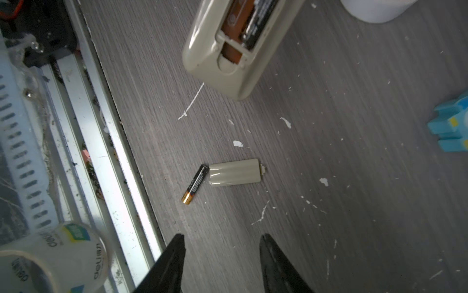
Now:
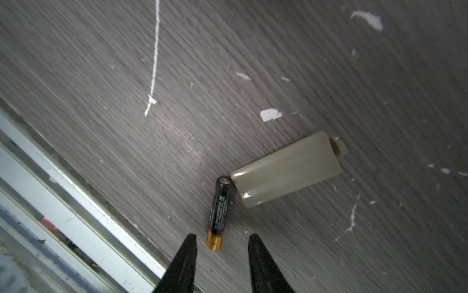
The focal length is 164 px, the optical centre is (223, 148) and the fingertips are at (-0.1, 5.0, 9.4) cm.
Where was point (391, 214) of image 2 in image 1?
[281, 217]
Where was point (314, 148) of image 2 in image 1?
[251, 165]
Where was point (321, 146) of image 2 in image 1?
[254, 165]
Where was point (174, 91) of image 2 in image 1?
[197, 115]
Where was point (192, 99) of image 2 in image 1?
[204, 121]
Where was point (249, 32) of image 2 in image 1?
[239, 106]
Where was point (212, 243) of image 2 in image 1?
[185, 198]
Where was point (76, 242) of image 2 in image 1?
[97, 172]
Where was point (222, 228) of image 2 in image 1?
[194, 191]
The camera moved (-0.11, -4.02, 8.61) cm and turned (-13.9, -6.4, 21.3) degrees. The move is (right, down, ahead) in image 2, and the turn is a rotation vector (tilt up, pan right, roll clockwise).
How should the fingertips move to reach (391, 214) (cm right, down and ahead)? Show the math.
Match in image 1: (281, 217)
Lens distortion: small
Corrected for the turn = (281, 217) rotated by (13.9, 6.4, -21.3) degrees = (313, 149)
Shift in x = 313 - 391 = -78 px
Pixels from centre = 313 - 223 = 90 px
Depth = (focal length * move right - pixels from centre * move ahead) / shift = (164 * (-0.11) - 90 * 8.61) / (-78) = (-18.04 - 774.9) / (-78) = -792.94 / (-78) = 10.2 cm
Right of the camera ≈ 10.5 cm
Down from the camera ≈ 3.8 cm
Offset = (right, down, depth) - fingertips = (10.5, 3.8, 10.2) - (-0.1, 5.0, 9.4) = (10.6, -1.2, 0.8) cm
Is that point where the fingertips would close? no
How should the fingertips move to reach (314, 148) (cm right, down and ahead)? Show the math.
Match in image 1: (251, 165)
Lens distortion: small
Corrected for the turn = (251, 165) rotated by (13.9, 6.4, -21.3) degrees = (267, 110)
Shift in x = 267 - 314 = -47 px
Pixels from centre = 267 - 223 = 44 px
Depth = (focal length * move right - pixels from centre * move ahead) / shift = (164 * (-0.11) - 44 * 8.61) / (-47) = (-18.04 - 378.84) / (-47) = -396.88 / (-47) = 8.4 cm
Right of the camera = (x - centre x) * depth / focal length = (314 - 223) * 8.4 / 164 = 4.7 cm
Down from the camera = (y - centre y) * depth / focal length = (148 - 148) * 8.4 / 164 = 0.0 cm
Offset = (right, down, depth) - fingertips = (4.7, 0.0, 8.4) - (-0.1, 5.0, 9.4) = (4.8, -5.0, -1.0) cm
Is that point where the fingertips would close? no
